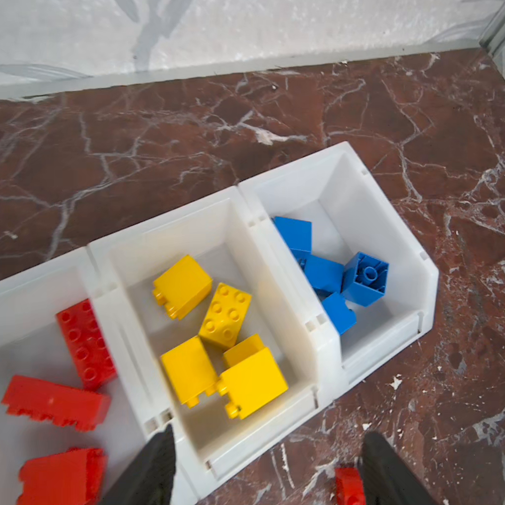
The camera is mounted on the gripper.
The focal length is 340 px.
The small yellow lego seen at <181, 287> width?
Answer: To grasp the small yellow lego seen at <181, 287>, the gripper must open about 4.5 cm.
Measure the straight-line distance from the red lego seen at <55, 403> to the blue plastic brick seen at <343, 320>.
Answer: distance from the red lego seen at <55, 403> to the blue plastic brick seen at <343, 320> is roughly 23.3 cm
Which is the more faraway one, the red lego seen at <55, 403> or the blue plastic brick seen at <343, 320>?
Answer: When the red lego seen at <55, 403> and the blue plastic brick seen at <343, 320> are compared by camera distance, the farther is the blue plastic brick.
